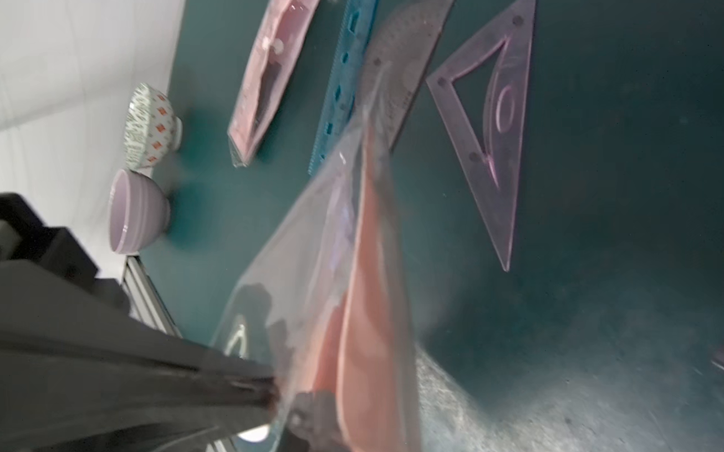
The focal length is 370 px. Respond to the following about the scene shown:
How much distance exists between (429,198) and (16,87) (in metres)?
0.59

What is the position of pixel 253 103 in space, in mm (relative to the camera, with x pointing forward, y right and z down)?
(340, -104, -110)

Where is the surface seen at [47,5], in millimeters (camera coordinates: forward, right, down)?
(440, -436, -287)

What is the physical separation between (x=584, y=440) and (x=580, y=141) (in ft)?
0.40

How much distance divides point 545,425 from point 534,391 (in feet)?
0.04

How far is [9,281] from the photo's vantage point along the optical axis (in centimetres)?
7.7

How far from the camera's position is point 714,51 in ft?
0.53

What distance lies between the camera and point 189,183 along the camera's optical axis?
0.47 meters

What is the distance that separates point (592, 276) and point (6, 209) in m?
0.22

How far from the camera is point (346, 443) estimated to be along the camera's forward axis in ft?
0.26

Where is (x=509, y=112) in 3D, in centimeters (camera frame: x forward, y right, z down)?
(20.7, 7.5, -5.6)

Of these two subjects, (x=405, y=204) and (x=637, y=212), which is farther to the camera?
(x=405, y=204)

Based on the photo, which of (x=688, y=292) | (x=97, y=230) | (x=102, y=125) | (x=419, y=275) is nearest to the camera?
(x=688, y=292)

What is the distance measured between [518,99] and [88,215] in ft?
2.17

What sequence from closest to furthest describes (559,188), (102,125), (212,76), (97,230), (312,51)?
(559,188) → (312,51) → (212,76) → (102,125) → (97,230)

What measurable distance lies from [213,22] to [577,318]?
1.648ft

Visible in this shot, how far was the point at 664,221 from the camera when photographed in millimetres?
167

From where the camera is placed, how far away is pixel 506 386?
200 millimetres

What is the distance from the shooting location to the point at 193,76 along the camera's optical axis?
1.635 feet

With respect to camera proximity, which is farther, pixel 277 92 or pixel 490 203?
pixel 277 92

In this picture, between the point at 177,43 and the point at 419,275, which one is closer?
the point at 419,275

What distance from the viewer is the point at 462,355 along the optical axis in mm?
215

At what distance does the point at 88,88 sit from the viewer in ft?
1.67
